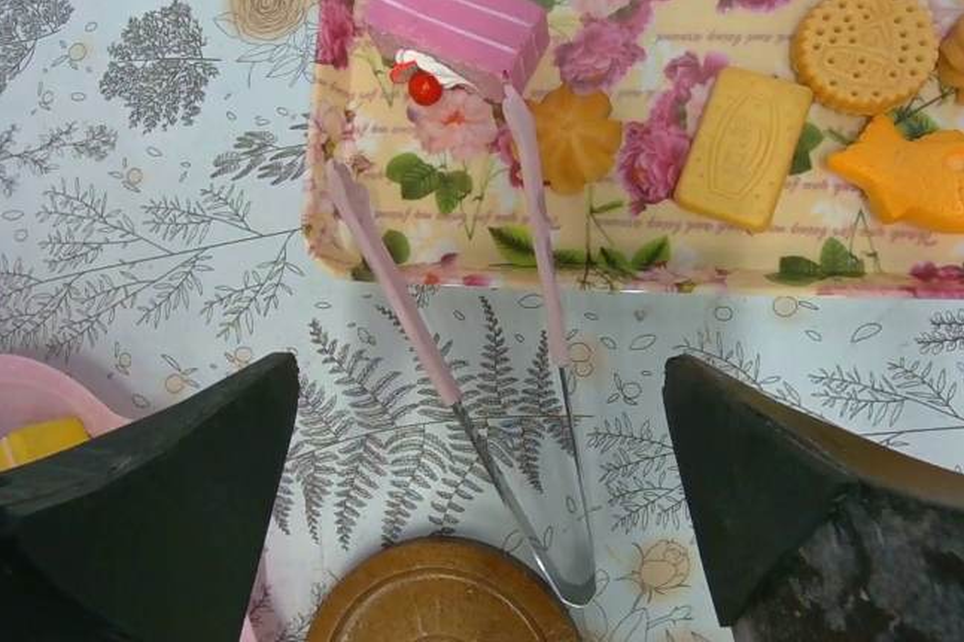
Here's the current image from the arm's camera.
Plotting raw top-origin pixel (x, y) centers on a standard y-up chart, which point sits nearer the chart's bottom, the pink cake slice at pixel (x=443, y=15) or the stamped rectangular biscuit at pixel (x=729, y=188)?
The pink cake slice

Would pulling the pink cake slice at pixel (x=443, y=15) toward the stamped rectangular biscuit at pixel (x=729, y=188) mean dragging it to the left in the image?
No

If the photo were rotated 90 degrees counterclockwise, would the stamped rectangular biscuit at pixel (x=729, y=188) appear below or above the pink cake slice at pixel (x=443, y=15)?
Above

